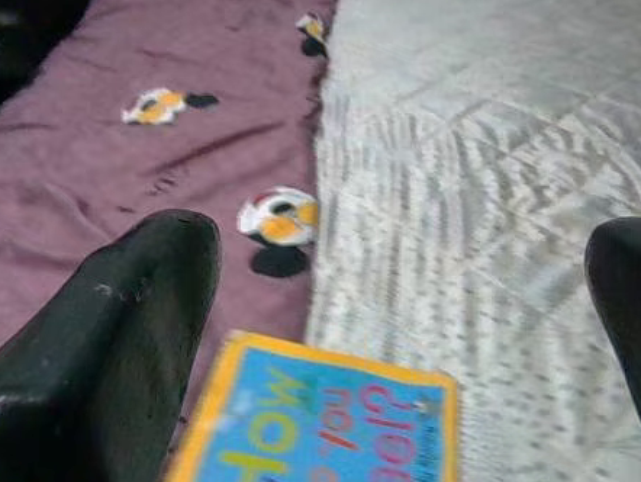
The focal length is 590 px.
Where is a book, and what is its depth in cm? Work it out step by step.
Location: (313, 469)
Endpoints: (182, 444), (457, 444)
Size in the image = 457 − 182 = 275 px
True size ≈ 18.9 cm
Distance from the camera = focal length × true size / size in the image = 590 × 18.9 / 275 = 40.5 cm
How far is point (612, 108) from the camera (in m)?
0.771
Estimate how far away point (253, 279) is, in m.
0.535
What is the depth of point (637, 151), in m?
0.691
